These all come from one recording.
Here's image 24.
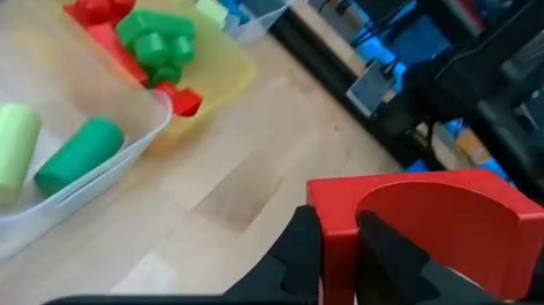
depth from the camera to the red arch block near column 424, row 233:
11.4 cm.
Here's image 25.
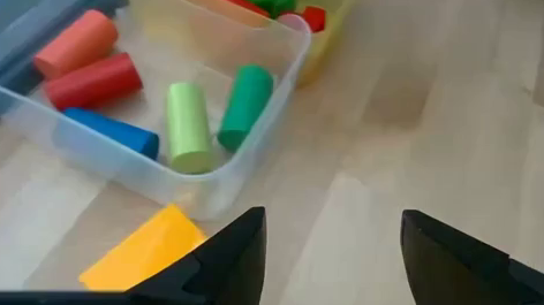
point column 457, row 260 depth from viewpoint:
7.2 cm.
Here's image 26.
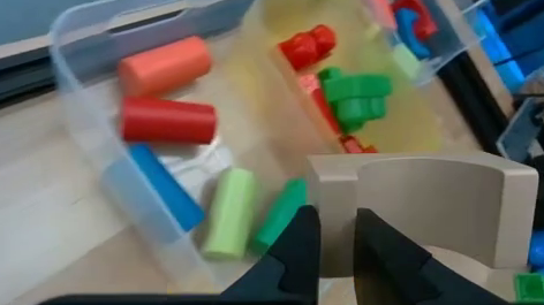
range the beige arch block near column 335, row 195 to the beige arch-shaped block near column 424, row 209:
3.8 cm.
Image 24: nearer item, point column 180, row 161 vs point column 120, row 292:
Point column 120, row 292.
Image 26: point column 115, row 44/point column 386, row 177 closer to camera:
Point column 386, row 177.
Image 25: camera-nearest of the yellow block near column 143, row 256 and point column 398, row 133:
The yellow block near column 143, row 256.
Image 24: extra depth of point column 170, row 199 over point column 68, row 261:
6.5 cm.
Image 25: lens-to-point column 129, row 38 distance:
33.0 cm.
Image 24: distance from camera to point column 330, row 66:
57.6 cm.
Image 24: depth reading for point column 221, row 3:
48.3 cm.
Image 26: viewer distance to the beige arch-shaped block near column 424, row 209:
11.5 cm.
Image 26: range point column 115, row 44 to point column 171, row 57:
3.8 cm.
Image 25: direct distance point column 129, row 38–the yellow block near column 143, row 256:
20.5 cm.
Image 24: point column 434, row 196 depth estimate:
11.0 cm.
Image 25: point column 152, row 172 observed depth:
20.1 cm.
